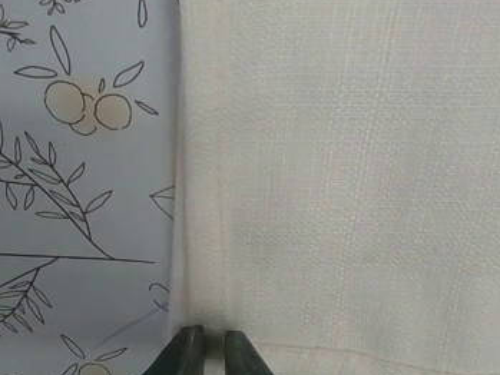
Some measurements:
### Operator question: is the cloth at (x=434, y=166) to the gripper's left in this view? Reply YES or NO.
NO

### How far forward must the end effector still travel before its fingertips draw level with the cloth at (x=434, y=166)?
2.1 cm

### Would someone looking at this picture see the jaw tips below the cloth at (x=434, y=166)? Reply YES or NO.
YES

